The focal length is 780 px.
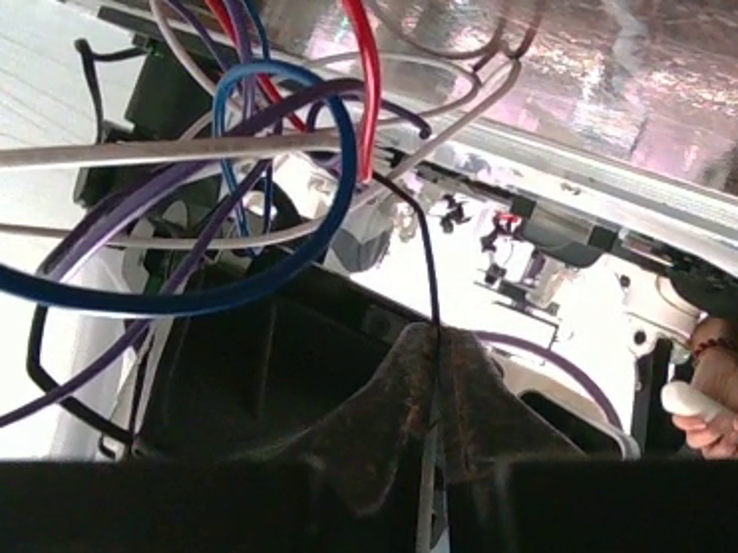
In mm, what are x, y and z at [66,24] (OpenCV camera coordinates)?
(-301, -252, 798)

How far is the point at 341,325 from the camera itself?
23.6 centimetres

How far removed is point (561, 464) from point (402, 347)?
0.097 meters

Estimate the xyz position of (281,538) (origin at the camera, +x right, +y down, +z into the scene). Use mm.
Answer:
(-4, 11, 34)

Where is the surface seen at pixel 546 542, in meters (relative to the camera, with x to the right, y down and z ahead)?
(0.007, 0.011, 0.032)

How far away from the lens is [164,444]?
159 mm

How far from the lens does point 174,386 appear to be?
0.184 m

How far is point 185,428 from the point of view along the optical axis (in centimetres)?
17.1

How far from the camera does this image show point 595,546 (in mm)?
31

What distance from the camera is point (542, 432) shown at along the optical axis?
3.56 inches

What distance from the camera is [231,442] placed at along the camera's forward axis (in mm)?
182

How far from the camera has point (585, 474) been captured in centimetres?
3.3

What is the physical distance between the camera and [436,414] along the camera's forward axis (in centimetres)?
10.0
